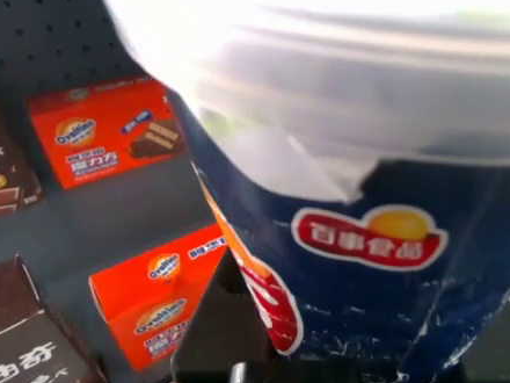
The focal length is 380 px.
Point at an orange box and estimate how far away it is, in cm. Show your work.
Location: (107, 128)
Edge pixels: (94, 85), (120, 172)
Apparent size = sqrt((120 - 94)^2 + (172 - 85)^2) = 91 px
Actual size: about 10.5 cm
Distance = focal length * actual size / apparent size = 380 * 10.5 / 91 = 43.8 cm
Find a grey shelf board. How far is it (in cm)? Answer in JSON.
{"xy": [96, 223], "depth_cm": 40.5}
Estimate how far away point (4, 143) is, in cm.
34.4
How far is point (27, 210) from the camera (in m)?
0.399
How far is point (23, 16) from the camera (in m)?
0.329
